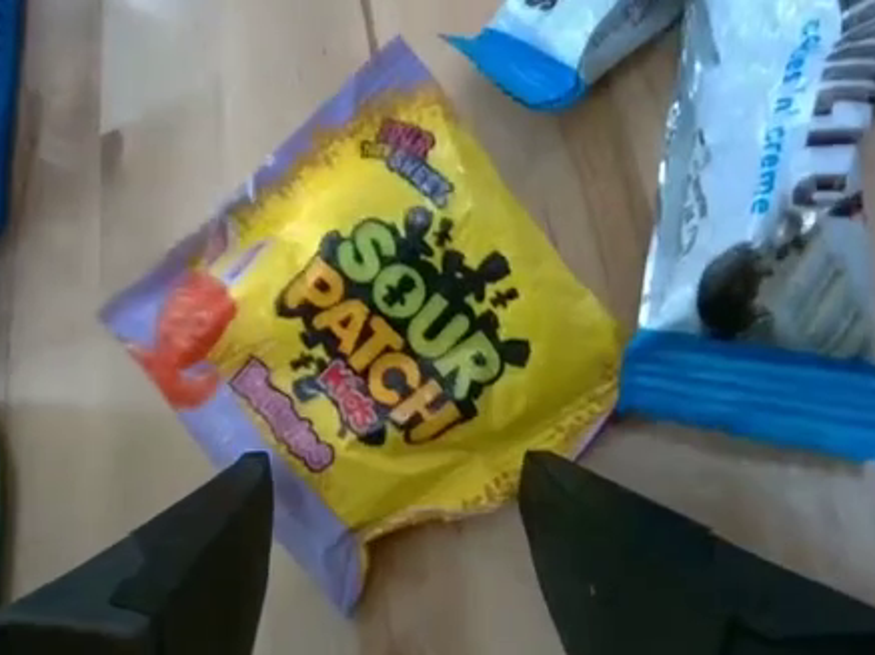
end effector centering move for the yellow Sour Patch packet at column 385, row 351 ... 3 mm left; 20 mm up
the yellow Sour Patch packet at column 385, row 351 forward distance from tips along the tool axis ... 8 mm
